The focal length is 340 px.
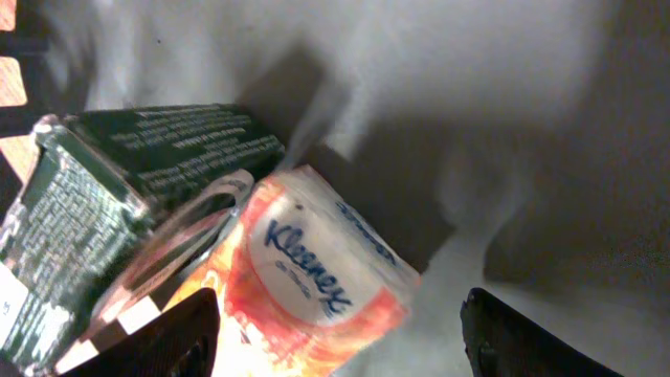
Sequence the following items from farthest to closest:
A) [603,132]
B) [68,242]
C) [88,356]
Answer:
[88,356]
[603,132]
[68,242]

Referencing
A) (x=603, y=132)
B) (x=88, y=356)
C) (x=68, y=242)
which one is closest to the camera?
(x=68, y=242)

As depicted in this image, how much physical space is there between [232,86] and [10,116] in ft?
0.254

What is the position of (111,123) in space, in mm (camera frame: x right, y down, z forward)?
(-43, -13, 64)

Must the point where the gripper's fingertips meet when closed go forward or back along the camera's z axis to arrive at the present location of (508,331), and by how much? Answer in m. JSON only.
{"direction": "back", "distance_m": 0.025}

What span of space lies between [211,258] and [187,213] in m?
0.038

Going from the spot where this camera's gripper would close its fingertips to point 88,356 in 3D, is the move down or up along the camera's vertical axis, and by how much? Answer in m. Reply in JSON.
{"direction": "down", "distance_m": 0.019}

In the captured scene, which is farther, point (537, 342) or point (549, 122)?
point (549, 122)

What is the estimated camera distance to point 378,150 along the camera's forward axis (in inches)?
4.09

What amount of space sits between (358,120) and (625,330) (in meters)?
0.096

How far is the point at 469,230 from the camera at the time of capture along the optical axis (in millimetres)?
101

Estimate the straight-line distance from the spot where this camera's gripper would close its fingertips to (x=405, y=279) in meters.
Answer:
0.022

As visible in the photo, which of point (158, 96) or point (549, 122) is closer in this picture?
point (549, 122)

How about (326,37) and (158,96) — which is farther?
(158,96)

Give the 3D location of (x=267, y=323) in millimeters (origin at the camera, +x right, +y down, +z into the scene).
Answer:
(-19, 37, 94)

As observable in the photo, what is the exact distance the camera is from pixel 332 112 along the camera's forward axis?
0.346 feet

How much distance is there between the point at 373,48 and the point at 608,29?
57 millimetres

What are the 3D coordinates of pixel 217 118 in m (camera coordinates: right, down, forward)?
(-0.032, -0.019, 0.091)

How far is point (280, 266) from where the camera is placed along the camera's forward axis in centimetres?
9.1

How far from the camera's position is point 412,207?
0.105 meters

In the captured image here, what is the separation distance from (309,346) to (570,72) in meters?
0.098

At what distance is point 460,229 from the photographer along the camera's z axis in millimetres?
102

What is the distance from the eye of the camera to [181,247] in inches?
3.71

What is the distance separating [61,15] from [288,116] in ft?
0.305

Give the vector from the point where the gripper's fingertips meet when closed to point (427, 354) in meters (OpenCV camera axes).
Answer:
(0.032, 0.023, 0.020)

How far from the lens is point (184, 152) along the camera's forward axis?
0.237 ft

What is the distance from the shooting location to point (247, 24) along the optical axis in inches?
4.22
